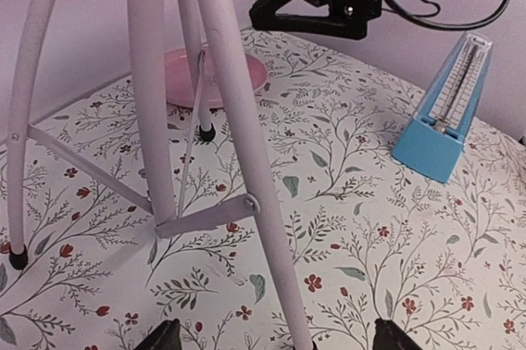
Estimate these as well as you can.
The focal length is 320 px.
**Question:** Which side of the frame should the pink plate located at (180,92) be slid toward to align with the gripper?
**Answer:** Right

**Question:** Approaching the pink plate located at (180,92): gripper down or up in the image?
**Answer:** Up

